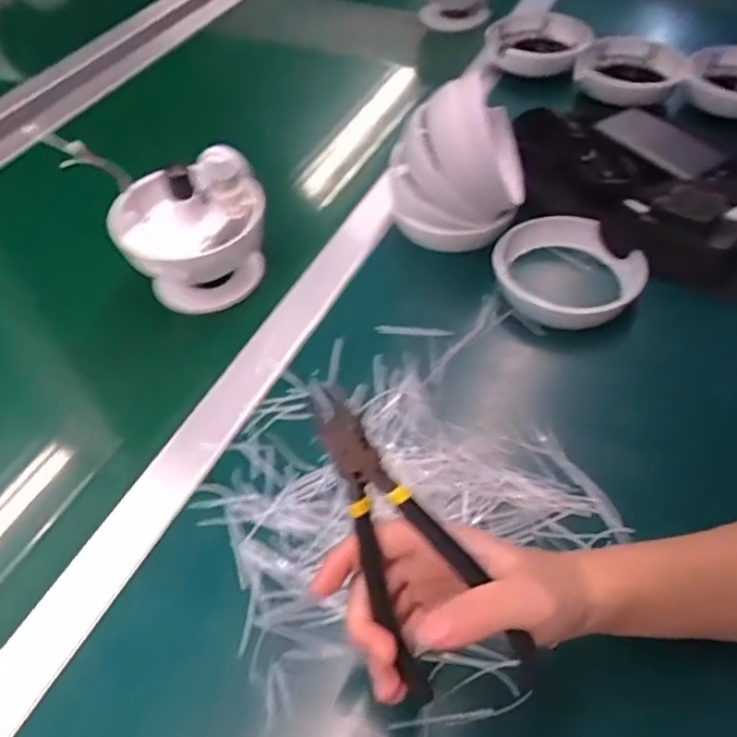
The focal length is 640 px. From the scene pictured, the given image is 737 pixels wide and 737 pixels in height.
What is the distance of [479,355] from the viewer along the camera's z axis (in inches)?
20.22

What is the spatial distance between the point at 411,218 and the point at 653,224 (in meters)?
0.207

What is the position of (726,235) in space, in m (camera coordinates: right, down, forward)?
(0.295, -0.110, 0.530)

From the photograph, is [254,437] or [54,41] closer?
[254,437]

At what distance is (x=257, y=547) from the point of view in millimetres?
408

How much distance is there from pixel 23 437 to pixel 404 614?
911mm

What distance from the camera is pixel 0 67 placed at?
118.2 centimetres

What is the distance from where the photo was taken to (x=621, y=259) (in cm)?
55.1

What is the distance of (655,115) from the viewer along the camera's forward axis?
0.676m

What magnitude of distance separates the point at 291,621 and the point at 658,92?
66.1cm

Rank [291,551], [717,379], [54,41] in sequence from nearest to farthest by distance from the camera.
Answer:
[291,551] < [717,379] < [54,41]

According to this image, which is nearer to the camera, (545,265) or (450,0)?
(545,265)

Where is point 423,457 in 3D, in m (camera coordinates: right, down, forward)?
(0.038, 0.062, 0.444)

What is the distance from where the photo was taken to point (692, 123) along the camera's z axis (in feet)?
2.311

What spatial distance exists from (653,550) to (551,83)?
620 mm

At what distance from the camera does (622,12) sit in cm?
102.5

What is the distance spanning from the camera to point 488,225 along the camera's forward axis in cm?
56.7

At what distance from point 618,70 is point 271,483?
640 mm

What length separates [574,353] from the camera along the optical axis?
0.520 meters

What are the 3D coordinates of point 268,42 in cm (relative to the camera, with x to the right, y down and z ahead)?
(-14.3, -46.4, 91.4)

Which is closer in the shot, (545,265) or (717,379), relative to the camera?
(717,379)

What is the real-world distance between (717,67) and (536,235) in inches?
14.41

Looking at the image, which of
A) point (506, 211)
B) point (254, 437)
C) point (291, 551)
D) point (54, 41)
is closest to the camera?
point (291, 551)
